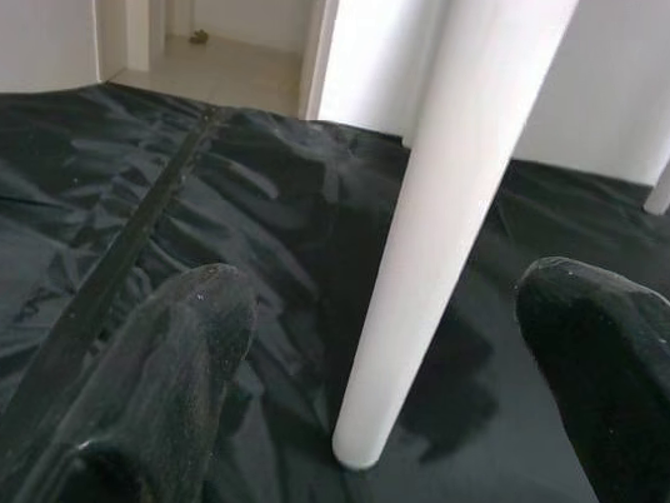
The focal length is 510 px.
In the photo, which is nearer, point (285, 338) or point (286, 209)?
point (285, 338)

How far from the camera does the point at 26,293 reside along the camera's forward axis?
28.1 cm

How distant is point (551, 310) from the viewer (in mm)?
87

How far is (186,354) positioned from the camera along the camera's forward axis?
0.225 feet

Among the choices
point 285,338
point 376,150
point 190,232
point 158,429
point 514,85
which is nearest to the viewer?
point 158,429

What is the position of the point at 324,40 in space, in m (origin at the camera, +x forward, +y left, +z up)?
(0.613, 0.013, 0.252)

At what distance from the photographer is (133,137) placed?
491 millimetres

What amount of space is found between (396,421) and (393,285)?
100mm

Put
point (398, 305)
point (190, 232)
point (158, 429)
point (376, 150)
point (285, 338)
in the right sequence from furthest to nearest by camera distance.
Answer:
point (376, 150) → point (190, 232) → point (285, 338) → point (398, 305) → point (158, 429)

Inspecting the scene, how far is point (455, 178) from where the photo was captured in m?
0.172

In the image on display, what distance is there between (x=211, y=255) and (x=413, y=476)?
7.86 inches

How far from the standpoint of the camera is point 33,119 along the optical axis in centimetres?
46.7

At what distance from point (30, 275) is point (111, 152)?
192 mm

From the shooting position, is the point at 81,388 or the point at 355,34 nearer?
the point at 81,388

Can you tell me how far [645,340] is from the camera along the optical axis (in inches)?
2.60

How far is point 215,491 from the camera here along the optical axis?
0.215m

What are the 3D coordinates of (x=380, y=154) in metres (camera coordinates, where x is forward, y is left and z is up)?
(0.575, -0.051, 0.109)

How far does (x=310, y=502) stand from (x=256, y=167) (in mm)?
336

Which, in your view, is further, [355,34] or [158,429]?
[355,34]

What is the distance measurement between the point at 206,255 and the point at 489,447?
218 millimetres

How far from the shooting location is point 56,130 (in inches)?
18.11

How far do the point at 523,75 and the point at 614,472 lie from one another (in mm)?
121

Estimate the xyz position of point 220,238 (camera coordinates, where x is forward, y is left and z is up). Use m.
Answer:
(0.378, 0.085, 0.009)
